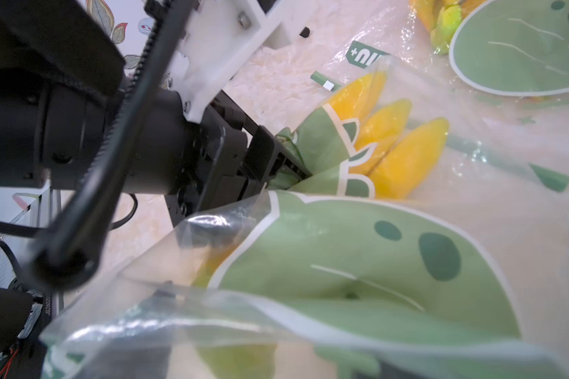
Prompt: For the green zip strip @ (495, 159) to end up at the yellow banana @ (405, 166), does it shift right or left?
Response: left

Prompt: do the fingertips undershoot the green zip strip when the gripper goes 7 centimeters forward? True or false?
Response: true

